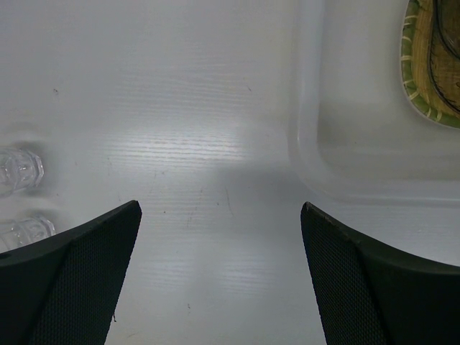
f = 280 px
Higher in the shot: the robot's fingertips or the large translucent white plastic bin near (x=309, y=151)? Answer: The large translucent white plastic bin near (x=309, y=151).
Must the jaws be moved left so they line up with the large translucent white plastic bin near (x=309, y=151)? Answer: Nope.
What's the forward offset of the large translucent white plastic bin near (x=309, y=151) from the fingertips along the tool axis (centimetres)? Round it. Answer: 4 cm.
